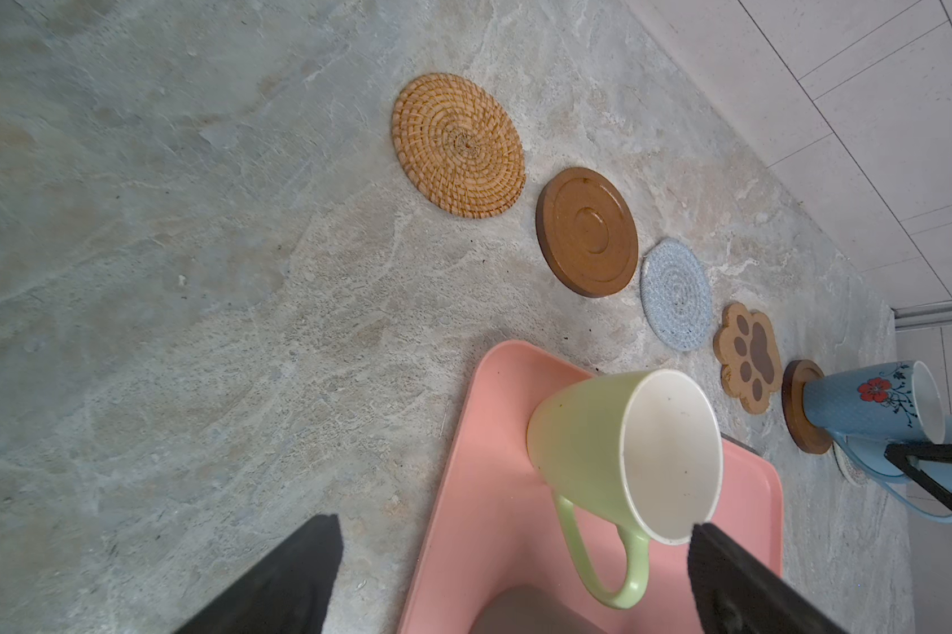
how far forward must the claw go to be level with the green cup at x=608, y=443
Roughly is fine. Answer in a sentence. The gripper's remaining advance to be level with the green cup is 81 mm.
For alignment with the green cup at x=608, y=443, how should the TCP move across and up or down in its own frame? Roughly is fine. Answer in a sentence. To line the gripper up with the green cup at x=608, y=443 in its own frame, it should move 48 mm to the right and 50 mm down.
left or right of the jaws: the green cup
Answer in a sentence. Relative to the gripper, the green cup is on the right.
